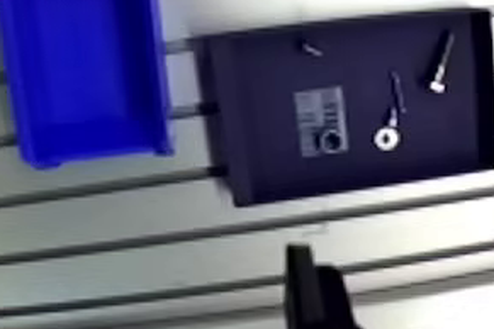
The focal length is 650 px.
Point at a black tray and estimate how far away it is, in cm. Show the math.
Position in the image: (286, 68)
Opposite edges: (345, 20), (369, 185)
Size in pixels = √((369 − 345)² + (185 − 20)²) = 167 px
Actual size ≈ 12.9 cm
Distance from the camera = focal length × actual size / size in pixels = 650 × 12.9 / 167 = 50.2 cm
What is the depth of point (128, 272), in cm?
52.8
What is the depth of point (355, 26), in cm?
47.0
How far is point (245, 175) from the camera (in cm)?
47.7
